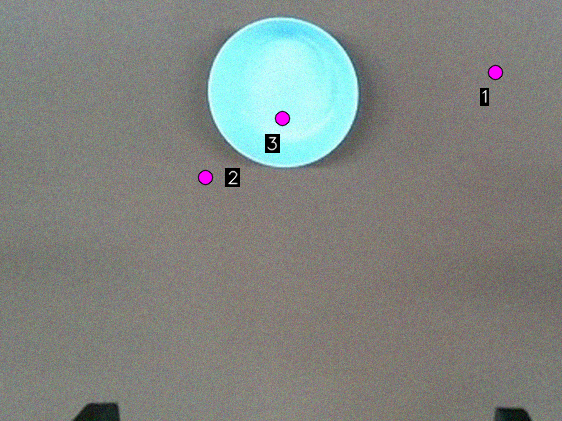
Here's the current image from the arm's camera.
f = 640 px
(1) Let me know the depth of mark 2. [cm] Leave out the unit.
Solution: 58
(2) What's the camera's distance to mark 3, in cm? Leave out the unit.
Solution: 56
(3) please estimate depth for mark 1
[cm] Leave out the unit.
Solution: 53
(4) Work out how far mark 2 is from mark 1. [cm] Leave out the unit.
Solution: 27
